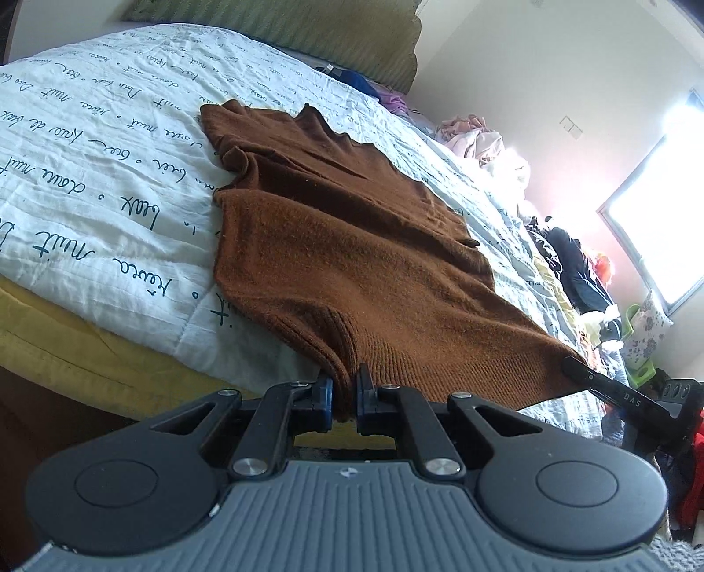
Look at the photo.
Operator: I'd like the distance from the camera to the lettered quilt near x=97, y=145. (Unit: cm) Number only.
Robot: 20.3
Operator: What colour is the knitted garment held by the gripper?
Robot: The knitted garment is brown.
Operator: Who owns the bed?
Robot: The photo can't tell me that.
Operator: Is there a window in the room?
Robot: Yes, on the right.
Operator: what is distance between the lettered quilt near x=97, y=145 and the spot at x=445, y=83
(Unit: cm) Number only.
Robot: 253.0
